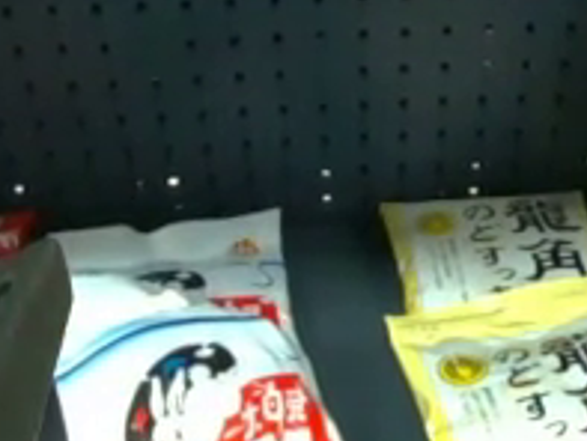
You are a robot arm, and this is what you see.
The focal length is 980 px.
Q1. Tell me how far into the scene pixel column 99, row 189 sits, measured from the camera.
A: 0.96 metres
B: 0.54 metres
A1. B: 0.54 metres

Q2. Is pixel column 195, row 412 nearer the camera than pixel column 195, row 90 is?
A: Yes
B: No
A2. A: Yes

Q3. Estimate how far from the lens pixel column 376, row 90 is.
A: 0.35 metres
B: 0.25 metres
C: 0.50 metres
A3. C: 0.50 metres

